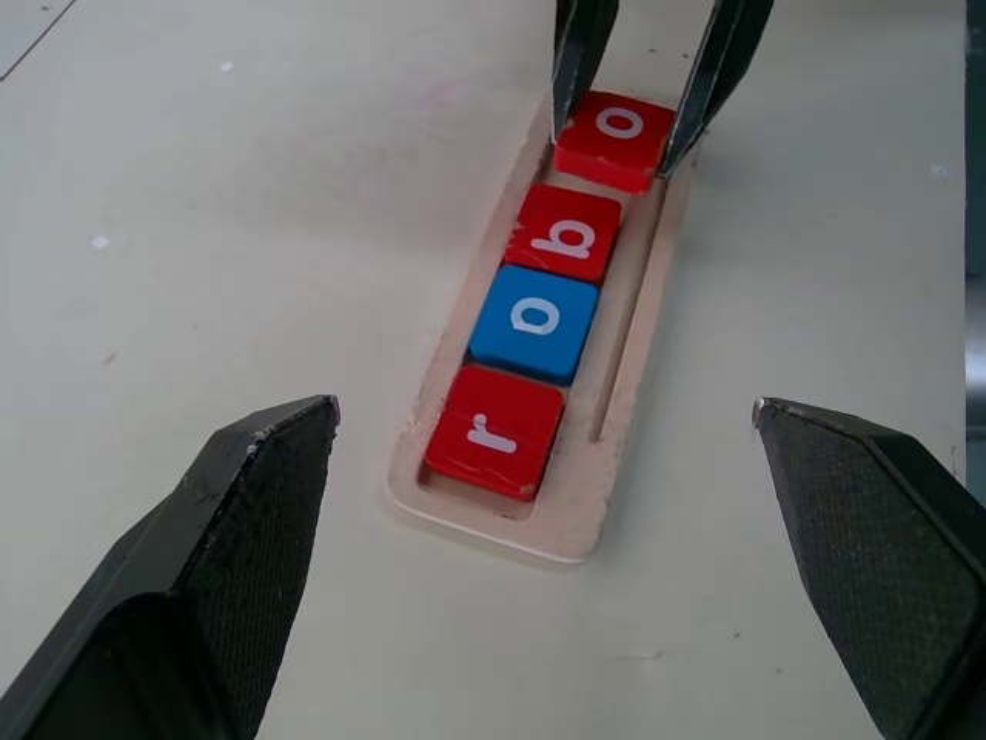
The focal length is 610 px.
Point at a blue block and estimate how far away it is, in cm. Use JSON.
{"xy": [535, 316], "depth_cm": 17.8}
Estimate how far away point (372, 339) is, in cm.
19.0
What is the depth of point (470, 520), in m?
0.160
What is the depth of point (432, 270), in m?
0.200
